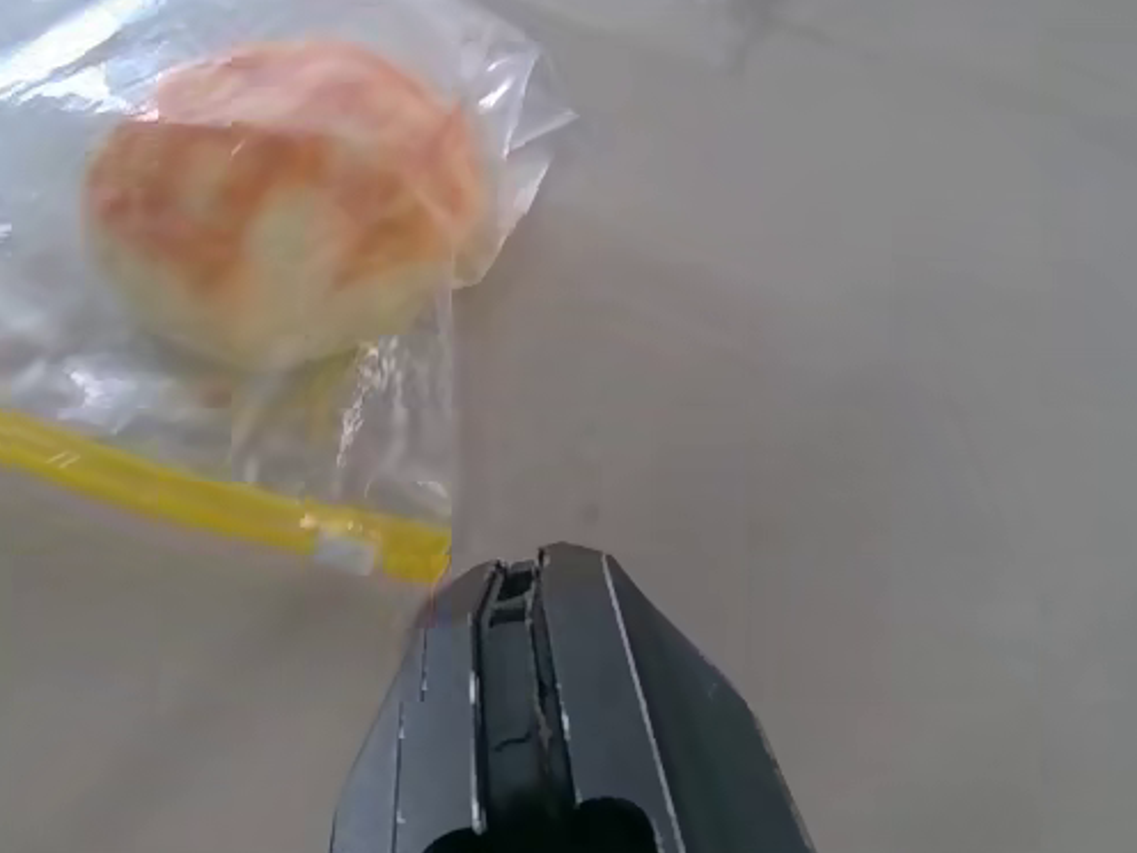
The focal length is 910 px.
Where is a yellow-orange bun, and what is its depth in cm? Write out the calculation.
Position in the image: (292, 198)
Endpoints: (103, 262), (473, 139)
Apparent size = √((473 - 103)² + (262 - 139)²) = 390 px
Real size ≈ 7.8 cm
Distance = focal length × real size / apparent size = 910 × 7.8 / 390 = 18.2 cm
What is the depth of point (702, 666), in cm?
7.2
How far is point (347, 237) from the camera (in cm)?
17.1
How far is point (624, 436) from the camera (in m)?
0.178
